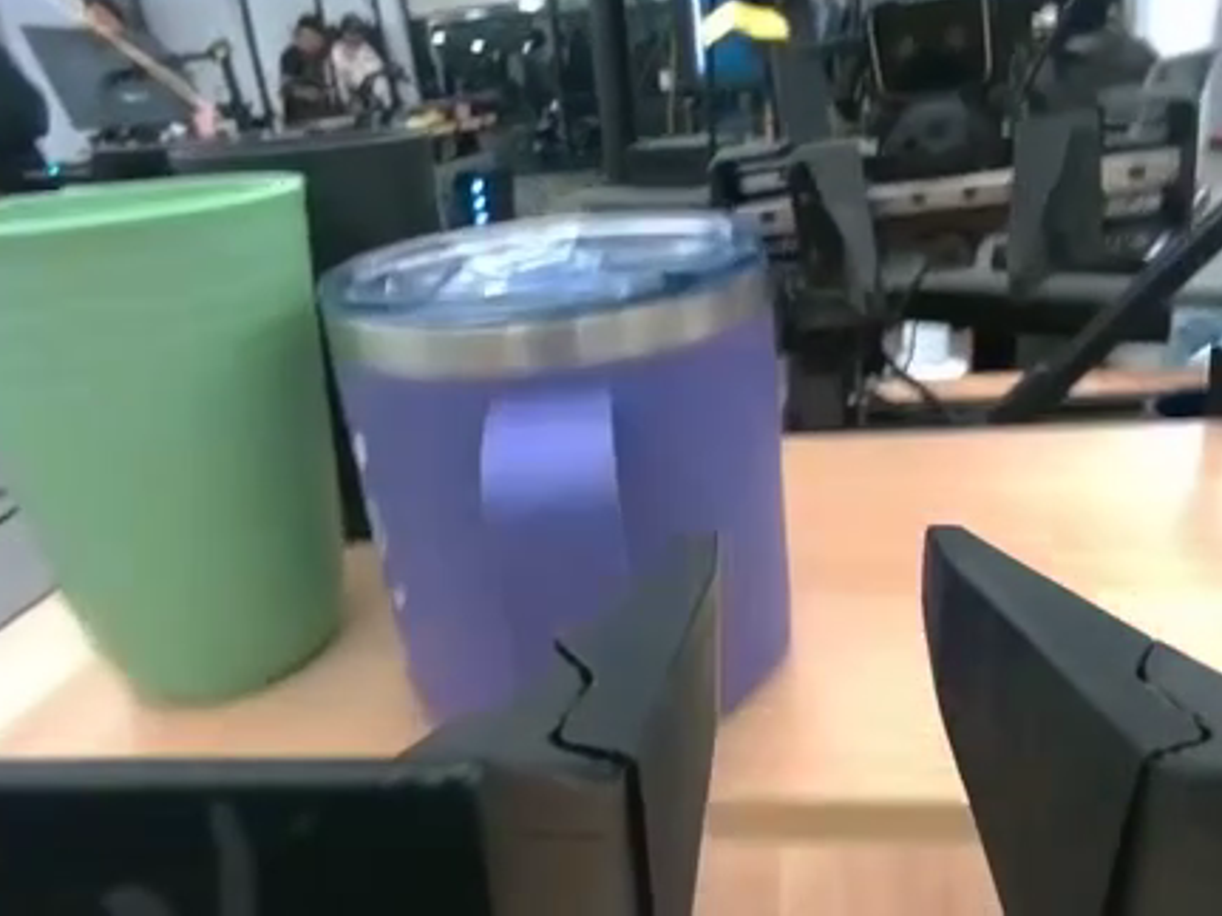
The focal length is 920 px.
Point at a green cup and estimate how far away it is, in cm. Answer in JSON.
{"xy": [106, 302], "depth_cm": 18.6}
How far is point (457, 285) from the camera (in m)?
0.185
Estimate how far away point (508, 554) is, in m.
0.152
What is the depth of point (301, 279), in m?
0.225
